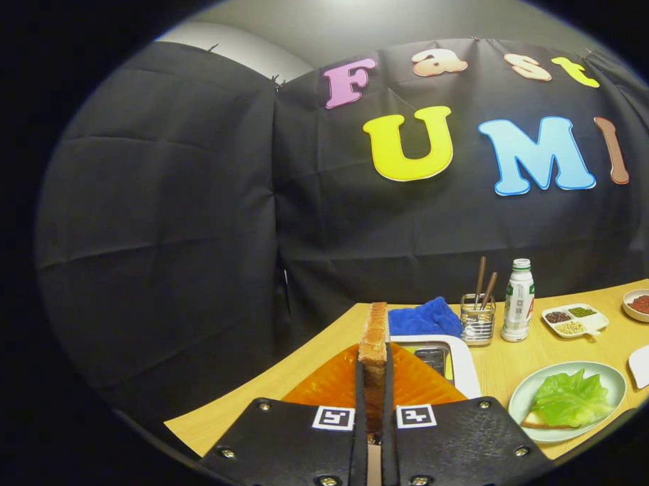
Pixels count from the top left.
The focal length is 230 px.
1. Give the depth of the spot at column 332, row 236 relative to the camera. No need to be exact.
91 centimeters
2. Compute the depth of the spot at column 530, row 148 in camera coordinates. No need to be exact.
46 centimeters
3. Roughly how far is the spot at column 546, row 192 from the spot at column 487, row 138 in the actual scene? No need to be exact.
28 centimeters
